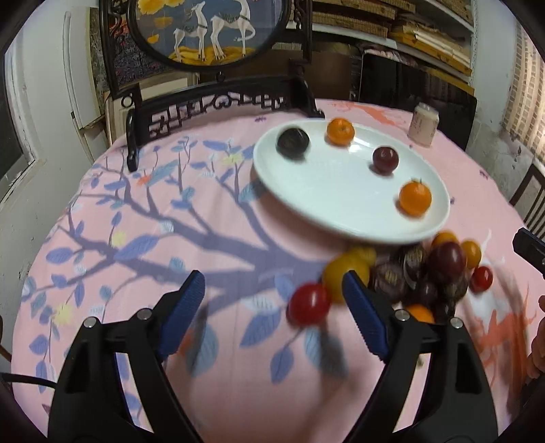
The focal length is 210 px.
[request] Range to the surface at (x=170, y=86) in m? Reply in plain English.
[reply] The depth of the surface at (x=170, y=86) is 0.87 metres.
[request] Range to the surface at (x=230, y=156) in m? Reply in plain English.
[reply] The depth of the surface at (x=230, y=156) is 0.29 metres.
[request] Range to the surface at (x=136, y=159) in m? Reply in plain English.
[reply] The depth of the surface at (x=136, y=159) is 0.29 metres.
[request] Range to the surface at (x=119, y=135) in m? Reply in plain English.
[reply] The depth of the surface at (x=119, y=135) is 0.97 metres.
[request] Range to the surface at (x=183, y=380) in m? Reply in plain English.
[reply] The depth of the surface at (x=183, y=380) is 0.10 metres.
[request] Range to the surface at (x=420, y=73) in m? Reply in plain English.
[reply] The depth of the surface at (x=420, y=73) is 1.35 metres.
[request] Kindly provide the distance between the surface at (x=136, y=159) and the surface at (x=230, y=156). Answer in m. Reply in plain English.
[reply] The direct distance between the surface at (x=136, y=159) and the surface at (x=230, y=156) works out to 0.17 metres.
